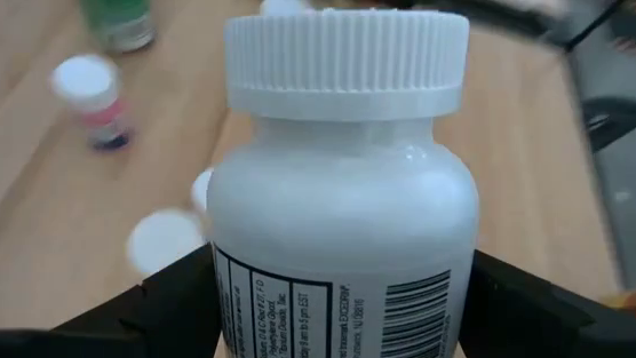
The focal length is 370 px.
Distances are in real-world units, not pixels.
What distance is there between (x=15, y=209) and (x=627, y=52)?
2894 millimetres

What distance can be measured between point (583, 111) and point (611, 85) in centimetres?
205.8

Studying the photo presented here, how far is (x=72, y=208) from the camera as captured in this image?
0.287 m

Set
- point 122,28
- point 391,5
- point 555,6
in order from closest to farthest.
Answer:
point 122,28
point 391,5
point 555,6

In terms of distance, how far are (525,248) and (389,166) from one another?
0.306 meters

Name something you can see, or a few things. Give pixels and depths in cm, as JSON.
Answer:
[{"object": "label", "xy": [284, 324], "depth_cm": 7.1}, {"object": "cap", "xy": [346, 60], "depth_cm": 6.2}]

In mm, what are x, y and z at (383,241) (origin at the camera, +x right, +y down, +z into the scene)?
(11, 11, 65)

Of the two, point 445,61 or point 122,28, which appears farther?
point 122,28

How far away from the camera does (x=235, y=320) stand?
0.262ft

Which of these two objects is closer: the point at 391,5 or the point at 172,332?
the point at 172,332

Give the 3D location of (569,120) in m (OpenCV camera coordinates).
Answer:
(0.270, -0.063, 0.411)

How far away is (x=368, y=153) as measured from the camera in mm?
69

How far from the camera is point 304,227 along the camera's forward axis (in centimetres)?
6.5

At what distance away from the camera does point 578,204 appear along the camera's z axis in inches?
14.16

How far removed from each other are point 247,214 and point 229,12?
16.43 inches

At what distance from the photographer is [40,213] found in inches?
10.98

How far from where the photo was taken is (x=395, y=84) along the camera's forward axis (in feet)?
0.210

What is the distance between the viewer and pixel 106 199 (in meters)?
0.297
